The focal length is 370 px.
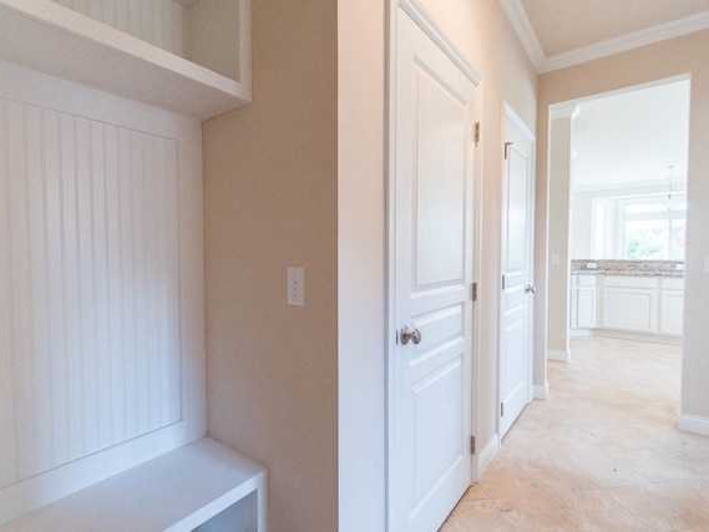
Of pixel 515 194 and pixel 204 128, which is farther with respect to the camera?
pixel 515 194

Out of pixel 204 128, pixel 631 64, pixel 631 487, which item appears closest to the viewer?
pixel 204 128

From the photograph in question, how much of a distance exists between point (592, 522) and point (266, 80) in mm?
2267

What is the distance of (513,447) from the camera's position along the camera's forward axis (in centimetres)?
232

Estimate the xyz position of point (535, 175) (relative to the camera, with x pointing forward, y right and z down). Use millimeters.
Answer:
(3018, 1469, -741)

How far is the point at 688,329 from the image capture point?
2.53 meters

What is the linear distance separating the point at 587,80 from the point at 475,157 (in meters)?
1.84

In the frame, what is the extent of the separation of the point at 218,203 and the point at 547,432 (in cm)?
253

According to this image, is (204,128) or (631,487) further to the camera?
(631,487)

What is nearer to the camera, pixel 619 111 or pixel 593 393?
pixel 593 393

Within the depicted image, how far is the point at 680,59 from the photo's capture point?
2554 mm

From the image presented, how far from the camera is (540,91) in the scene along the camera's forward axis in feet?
10.1

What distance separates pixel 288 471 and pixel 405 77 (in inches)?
53.6

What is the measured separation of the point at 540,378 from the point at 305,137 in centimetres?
294

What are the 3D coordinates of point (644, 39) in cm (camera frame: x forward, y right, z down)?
(263, 205, -160)

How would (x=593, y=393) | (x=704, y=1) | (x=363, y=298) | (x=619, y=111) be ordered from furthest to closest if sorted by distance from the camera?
1. (x=619, y=111)
2. (x=593, y=393)
3. (x=704, y=1)
4. (x=363, y=298)

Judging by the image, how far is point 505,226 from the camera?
7.60 feet

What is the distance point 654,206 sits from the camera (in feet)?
23.1

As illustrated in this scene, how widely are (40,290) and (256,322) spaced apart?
24.6 inches

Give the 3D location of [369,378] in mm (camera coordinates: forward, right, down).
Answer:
(1160, 47, 351)

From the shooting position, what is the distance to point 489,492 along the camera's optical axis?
1.88 m

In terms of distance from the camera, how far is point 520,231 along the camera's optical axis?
2655mm

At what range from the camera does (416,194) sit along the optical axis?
1.36 meters
